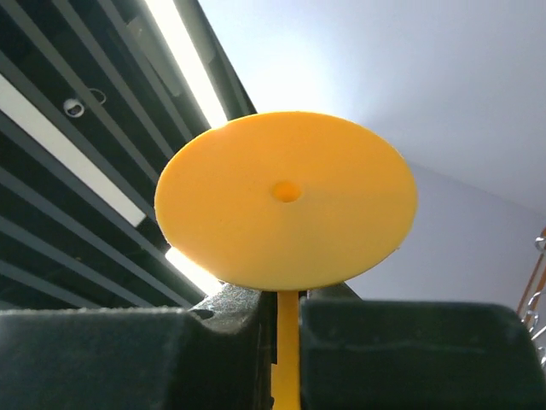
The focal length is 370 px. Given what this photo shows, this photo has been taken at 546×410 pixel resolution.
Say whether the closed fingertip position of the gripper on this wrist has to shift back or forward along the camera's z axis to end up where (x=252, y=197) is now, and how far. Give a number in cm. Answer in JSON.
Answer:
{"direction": "back", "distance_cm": 4.6}

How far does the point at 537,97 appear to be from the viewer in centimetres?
57.8

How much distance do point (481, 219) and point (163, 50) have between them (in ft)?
5.30

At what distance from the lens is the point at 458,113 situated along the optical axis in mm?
722

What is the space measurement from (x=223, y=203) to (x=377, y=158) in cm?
4.8

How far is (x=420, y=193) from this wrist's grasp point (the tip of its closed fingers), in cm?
87.6

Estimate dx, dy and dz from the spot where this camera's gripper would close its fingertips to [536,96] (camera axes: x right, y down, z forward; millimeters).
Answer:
(437, -202, 432)

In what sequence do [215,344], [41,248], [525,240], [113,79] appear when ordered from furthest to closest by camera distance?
[41,248]
[113,79]
[525,240]
[215,344]

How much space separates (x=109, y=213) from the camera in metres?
1.97

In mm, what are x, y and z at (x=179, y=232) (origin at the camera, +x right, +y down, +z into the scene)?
(-23, 7, 96)

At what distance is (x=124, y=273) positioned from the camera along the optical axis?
2.44m

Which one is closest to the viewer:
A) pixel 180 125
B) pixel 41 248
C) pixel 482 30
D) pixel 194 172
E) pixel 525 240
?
pixel 194 172

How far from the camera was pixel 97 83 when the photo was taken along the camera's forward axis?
65.73 inches

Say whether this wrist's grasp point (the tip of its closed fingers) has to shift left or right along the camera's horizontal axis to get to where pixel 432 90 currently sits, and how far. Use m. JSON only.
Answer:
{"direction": "right", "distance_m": 0.314}

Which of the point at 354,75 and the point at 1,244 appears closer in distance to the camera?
the point at 354,75

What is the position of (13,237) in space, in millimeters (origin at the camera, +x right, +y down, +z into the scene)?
(-1126, 140, 1727)

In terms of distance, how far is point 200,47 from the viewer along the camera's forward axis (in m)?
2.03

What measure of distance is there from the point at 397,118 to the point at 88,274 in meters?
1.95

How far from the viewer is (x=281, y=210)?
9.9 centimetres

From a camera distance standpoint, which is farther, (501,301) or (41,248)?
(41,248)

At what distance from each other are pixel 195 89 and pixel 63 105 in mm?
666

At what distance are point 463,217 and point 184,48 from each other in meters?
1.58

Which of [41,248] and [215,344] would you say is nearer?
[215,344]

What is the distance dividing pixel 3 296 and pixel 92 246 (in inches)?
17.04

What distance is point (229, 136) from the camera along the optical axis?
0.12 m

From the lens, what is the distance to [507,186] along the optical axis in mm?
816

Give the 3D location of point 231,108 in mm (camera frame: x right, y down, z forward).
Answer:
(-274, -654, 2563)
